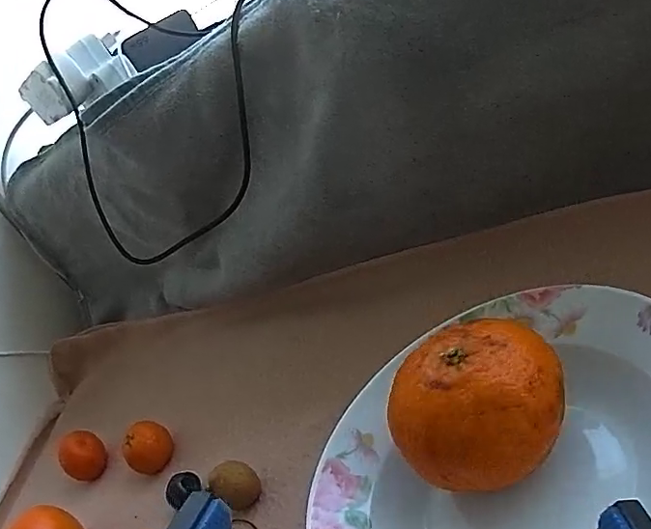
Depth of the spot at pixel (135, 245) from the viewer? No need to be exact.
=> around 47cm
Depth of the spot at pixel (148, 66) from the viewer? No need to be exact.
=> around 43cm
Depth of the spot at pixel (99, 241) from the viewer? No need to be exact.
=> around 51cm
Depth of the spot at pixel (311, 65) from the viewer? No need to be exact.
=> around 31cm
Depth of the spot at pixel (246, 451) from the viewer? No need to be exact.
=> around 35cm
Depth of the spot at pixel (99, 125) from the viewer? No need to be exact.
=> around 38cm
